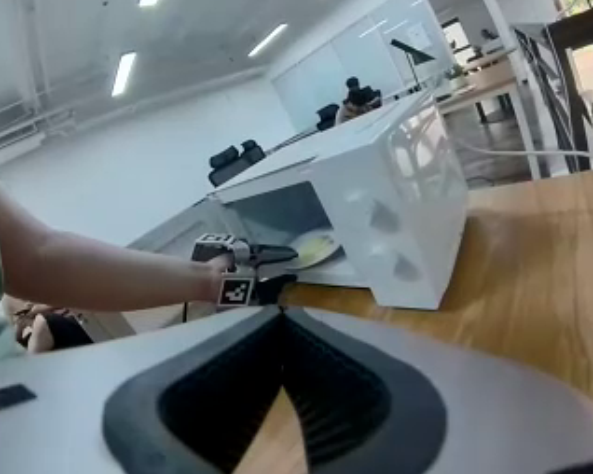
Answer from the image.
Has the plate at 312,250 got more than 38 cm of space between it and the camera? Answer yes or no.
Yes.

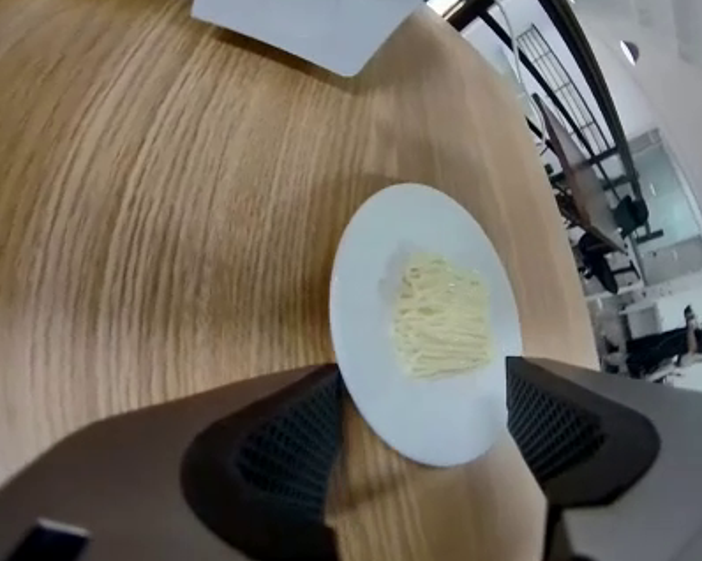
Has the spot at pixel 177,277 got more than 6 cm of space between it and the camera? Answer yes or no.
Yes.

